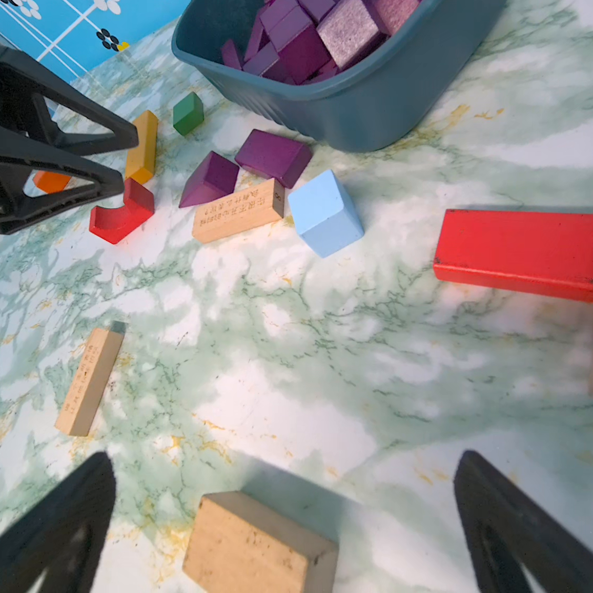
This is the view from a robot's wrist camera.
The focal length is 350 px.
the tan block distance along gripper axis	1.7 centimeters
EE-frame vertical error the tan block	6.6 centimeters down
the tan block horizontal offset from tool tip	0.7 centimeters to the left
